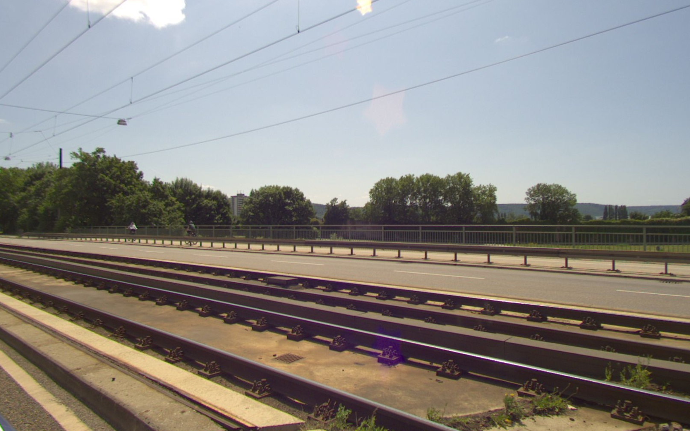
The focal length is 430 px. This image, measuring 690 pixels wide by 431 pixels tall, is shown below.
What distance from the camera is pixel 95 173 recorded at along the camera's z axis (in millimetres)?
54718

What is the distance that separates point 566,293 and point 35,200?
8403 cm

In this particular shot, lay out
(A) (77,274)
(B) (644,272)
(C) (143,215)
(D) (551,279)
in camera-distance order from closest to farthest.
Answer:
(A) (77,274)
(D) (551,279)
(B) (644,272)
(C) (143,215)

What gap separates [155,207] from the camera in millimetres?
52994

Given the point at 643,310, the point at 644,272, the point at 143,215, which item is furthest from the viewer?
the point at 143,215

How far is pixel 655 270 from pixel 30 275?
2060 centimetres

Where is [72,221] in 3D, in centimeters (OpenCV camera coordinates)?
(-3767, 80, 5849)

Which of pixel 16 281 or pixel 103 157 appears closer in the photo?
pixel 16 281

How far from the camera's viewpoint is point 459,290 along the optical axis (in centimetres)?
1045

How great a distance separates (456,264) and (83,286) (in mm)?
13031

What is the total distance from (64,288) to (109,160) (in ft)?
179

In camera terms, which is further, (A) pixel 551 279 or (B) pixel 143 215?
(B) pixel 143 215

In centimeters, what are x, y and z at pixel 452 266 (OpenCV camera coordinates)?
(423, 194, 1702)

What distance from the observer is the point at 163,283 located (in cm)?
1077

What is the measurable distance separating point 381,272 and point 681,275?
9466 mm

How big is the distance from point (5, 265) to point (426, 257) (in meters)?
15.8

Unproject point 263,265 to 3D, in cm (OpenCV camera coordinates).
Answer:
(-338, 202, 1767)

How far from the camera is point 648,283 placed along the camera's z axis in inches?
488

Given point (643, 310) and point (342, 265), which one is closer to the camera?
point (643, 310)

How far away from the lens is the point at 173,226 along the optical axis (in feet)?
180

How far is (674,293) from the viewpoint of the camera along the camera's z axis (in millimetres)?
10397

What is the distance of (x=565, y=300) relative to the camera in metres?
9.03

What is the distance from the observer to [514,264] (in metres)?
17.6
